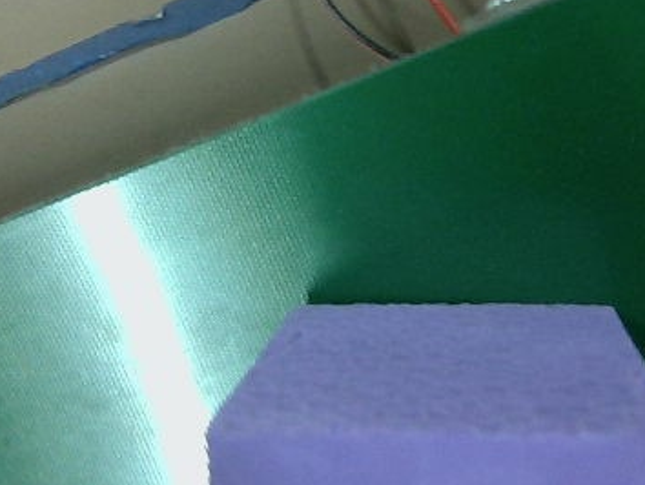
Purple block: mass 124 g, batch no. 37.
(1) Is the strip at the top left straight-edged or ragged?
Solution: Ragged along its edges
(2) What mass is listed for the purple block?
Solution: The purple block's listed mass is 124 g.
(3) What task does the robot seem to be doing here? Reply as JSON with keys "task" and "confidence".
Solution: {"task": "possibly approaching or handling a foam-like block on a flat surface", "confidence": "low"}
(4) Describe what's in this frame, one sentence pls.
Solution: A purple foam-like block at the bottom of the frame in front of a shiny green surface with a bright glare streak, with a tan area, a blue strip and some thin wires or cords at the top.
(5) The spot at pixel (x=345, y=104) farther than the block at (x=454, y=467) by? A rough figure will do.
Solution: The gap is 5 centimeters.
